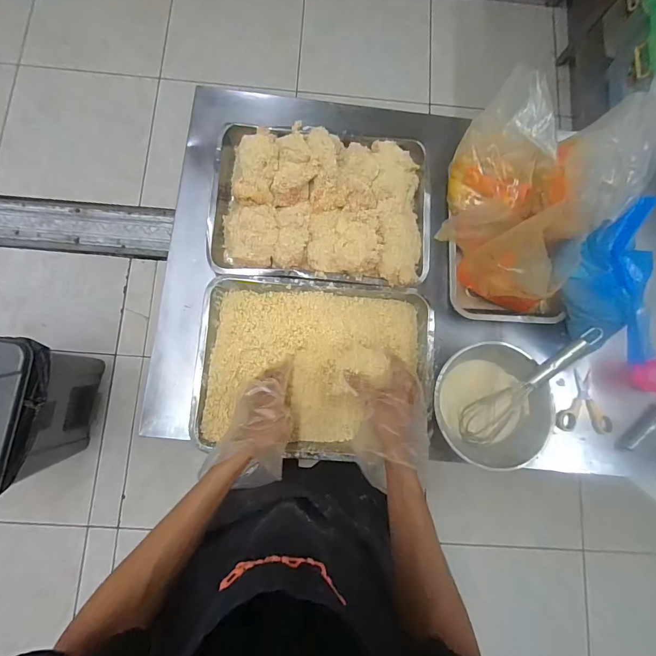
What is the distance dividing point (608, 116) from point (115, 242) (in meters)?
1.638

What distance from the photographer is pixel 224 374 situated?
65.2 cm

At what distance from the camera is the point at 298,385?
659mm

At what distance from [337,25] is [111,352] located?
6.204 ft

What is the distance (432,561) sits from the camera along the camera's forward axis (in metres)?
0.433

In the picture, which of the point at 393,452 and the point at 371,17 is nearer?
the point at 393,452

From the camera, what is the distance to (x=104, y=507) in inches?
58.07

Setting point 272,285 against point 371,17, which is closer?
point 272,285

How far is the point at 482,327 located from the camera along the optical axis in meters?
0.717

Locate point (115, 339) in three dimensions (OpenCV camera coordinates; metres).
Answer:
(-0.840, 0.040, 1.510)

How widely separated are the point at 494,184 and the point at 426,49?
168.5 centimetres

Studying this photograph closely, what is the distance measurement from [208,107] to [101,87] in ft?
4.568

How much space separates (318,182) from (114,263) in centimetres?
123.1

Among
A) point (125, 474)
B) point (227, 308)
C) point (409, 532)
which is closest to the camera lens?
point (409, 532)

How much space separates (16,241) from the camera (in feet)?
5.045

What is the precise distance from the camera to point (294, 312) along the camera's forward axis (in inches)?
25.83

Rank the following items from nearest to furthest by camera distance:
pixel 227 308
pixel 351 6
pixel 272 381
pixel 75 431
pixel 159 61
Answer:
pixel 272 381 → pixel 227 308 → pixel 75 431 → pixel 159 61 → pixel 351 6

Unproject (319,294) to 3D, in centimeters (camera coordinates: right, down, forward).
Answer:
(-1.5, -5.8, 65.7)

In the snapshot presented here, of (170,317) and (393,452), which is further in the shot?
(170,317)

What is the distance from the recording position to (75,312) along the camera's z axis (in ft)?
4.945

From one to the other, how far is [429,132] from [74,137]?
1.706 meters

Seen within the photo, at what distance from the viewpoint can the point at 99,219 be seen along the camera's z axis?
1.575 meters

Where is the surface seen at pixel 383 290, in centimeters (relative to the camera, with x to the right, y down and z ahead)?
(9.4, -6.6, 67.0)
